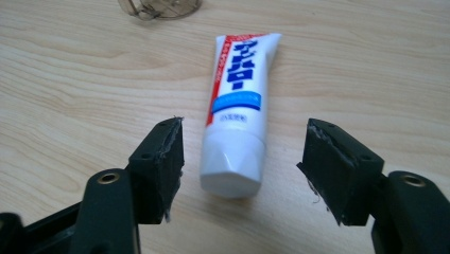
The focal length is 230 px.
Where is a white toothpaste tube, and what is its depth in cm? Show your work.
Pixel: (239, 100)
Endpoints: (208, 110), (267, 117)
Apparent size = √((267 - 208)² + (117 - 110)²) = 59 px
Actual size ≈ 3.7 cm
Depth = focal length · actual size / apparent size = 230 · 3.7 / 59 = 14.4 cm
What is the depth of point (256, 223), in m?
0.14
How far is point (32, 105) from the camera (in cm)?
19.6
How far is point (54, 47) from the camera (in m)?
0.24
